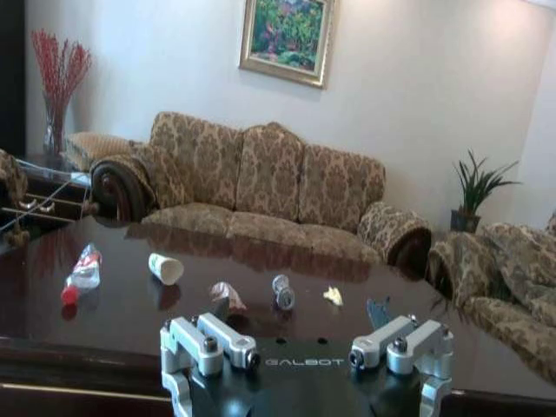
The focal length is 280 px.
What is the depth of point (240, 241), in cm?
143.1
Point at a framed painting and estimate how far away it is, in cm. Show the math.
Position in the image: (287, 41)
Opposite edges: (243, 34), (330, 44)
Apparent size = sqrt((330 - 243)**2 + (44 - 34)**2) = 88 px
True size ~ 79.3 cm
Depth = focal length * true size / apparent size = 280 * 79.3 / 88 = 252.3 cm
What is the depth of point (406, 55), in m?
2.702
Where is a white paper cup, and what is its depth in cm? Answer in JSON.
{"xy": [167, 268], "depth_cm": 88.3}
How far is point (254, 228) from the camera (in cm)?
189.9
